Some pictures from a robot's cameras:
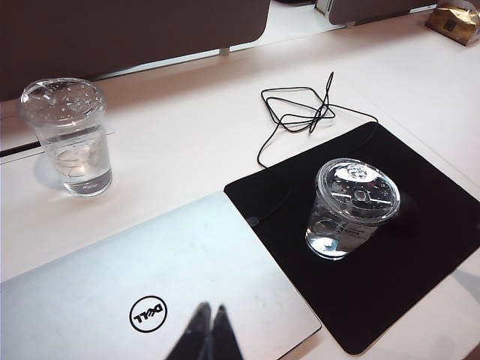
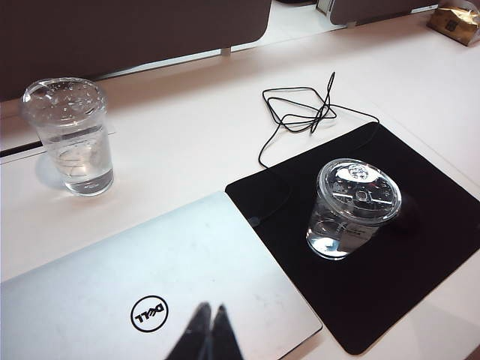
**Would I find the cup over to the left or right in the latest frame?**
left

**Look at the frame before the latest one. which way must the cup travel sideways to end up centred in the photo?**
right

